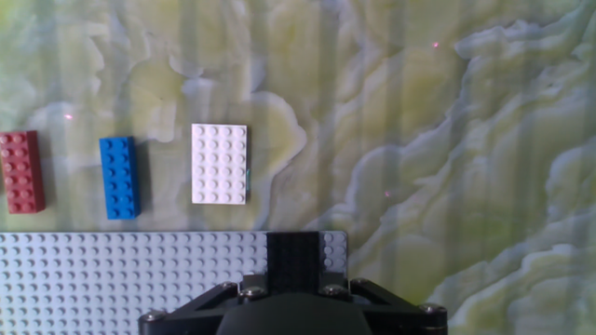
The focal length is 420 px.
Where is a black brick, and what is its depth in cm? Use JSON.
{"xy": [293, 259], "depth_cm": 24.2}
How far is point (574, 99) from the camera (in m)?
0.25
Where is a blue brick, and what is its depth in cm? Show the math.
Pixel: (118, 177)
Opposite edges: (116, 136), (124, 219)
Size in pixels = sqrt((124 - 116)**2 + (219 - 136)**2) = 83 px
Actual size ~ 4.8 cm
Depth = focal length * actual size / size in pixels = 420 * 4.8 / 83 = 24.3 cm
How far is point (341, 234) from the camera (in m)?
0.26
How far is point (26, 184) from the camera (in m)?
0.24
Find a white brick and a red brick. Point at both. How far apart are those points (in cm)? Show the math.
White brick: pixel (221, 163), depth ~ 24.8 cm
Red brick: pixel (20, 171), depth ~ 24.1 cm
Gap across the image ~ 11.3 cm
Depth gap = 24.8 - 24.1 = 0.7 cm
Distance = sqrt(gap across the image**2 + depth gap**2) = sqrt(11.3**2 + 0.7**2) = 11.3 cm
